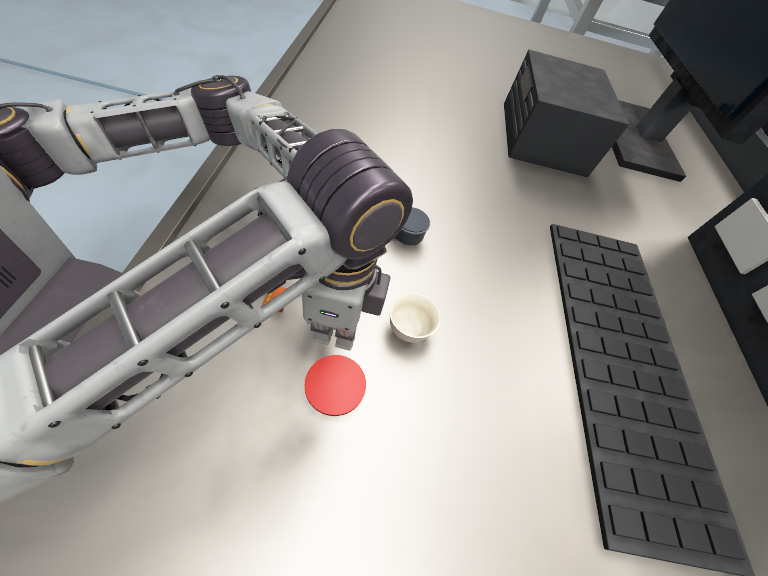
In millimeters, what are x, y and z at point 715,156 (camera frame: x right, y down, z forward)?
(1250, -496, 1355)

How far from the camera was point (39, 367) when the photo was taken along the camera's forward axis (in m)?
0.23

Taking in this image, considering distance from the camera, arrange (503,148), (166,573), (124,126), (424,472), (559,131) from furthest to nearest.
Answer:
(503,148) → (559,131) → (124,126) → (424,472) → (166,573)

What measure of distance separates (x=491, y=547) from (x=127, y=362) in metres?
0.55

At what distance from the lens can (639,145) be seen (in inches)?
49.01

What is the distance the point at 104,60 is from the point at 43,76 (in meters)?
0.36

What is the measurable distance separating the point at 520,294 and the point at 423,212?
28.5cm

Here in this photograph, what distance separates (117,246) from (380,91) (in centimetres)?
131.3

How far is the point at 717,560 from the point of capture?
553 mm

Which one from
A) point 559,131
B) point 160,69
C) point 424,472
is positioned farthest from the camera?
point 160,69

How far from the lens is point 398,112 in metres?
1.14

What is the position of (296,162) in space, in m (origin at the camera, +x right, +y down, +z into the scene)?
(-0.063, -0.090, 0.258)

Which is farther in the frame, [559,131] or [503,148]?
[503,148]

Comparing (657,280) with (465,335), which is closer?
(465,335)

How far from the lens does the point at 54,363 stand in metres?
0.23

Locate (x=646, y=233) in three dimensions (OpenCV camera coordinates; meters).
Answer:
(0.738, -0.153, 1.011)

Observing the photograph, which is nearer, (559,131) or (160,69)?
(559,131)

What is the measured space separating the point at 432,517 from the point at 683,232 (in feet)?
3.52

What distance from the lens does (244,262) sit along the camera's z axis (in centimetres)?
24.2

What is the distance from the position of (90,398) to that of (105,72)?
295.5cm

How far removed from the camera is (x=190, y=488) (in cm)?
49.9

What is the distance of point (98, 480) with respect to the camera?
19.15 inches

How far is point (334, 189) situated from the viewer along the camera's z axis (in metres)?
0.24
